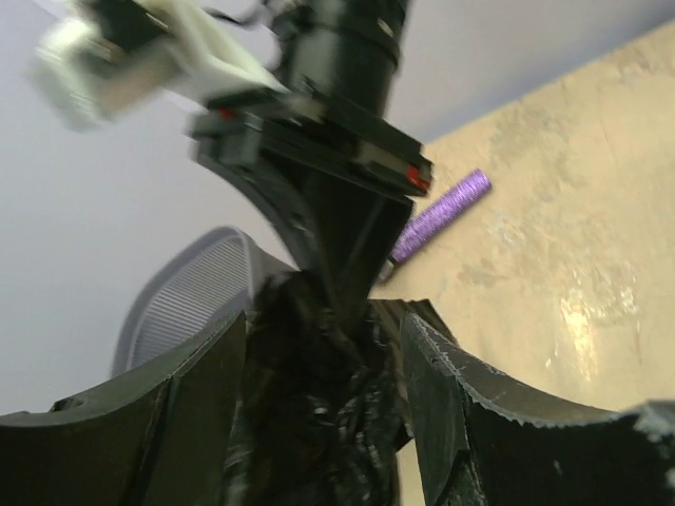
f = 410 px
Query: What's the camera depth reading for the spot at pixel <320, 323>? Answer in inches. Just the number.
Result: 7.9
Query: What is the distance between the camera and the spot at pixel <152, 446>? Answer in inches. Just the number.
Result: 3.0
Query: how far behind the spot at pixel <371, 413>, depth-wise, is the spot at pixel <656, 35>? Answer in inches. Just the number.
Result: 14.4
